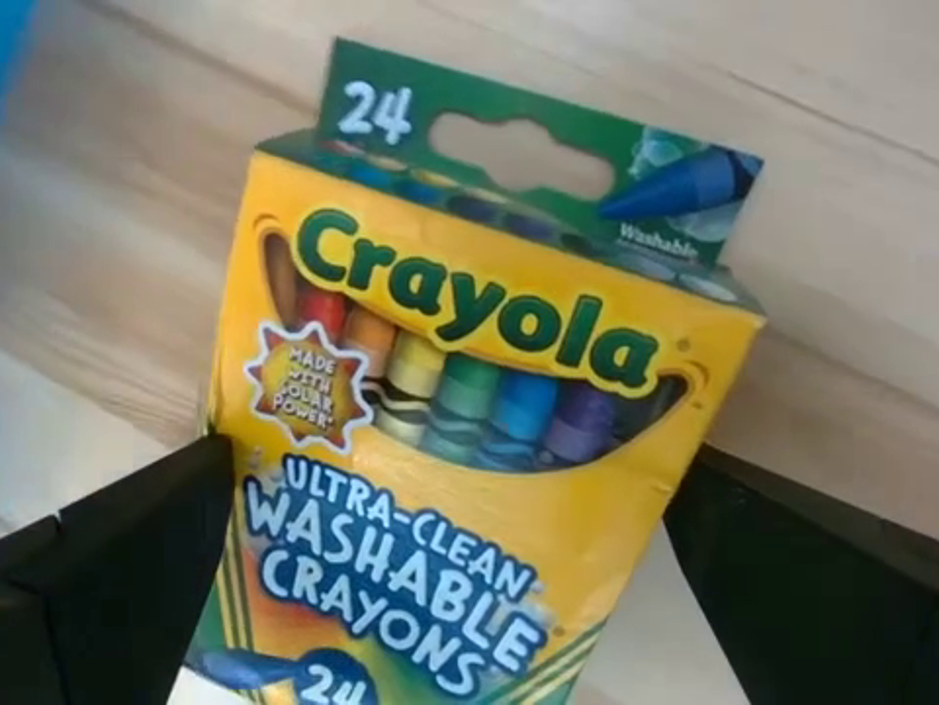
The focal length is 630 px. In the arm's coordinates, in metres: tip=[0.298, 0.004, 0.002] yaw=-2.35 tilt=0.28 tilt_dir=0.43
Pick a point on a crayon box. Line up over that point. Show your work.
Crayon box: pixel (472, 441)
Going straight down, the gripper lands at: (451, 462)
Gap right in the picture ~ 0.005 m
Gap up in the picture ~ 0.011 m
Picture right, in the arm's axes = (cos(yaw), sin(yaw)) = (cos(-2.35), sin(-2.35)) = (-0.703, -0.711)
Picture up, in the arm's axes = (-sin(yaw), cos(yaw)) = (0.711, -0.703)
Move = gap right * picture right + gap up * picture up = 0.005 * (-0.703, -0.711) + 0.011 * (0.711, -0.703) = (0.004, -0.011) m
Target = tip + move = (0.298, 0.004) + (0.004, -0.011) = (0.302, -0.007) m
Length of the move = sqrt(0.004**2 + (-0.011)**2) = 0.012 m
Lined up to begin with (within 0.02 m)? 0.012 < 0.02, so yes
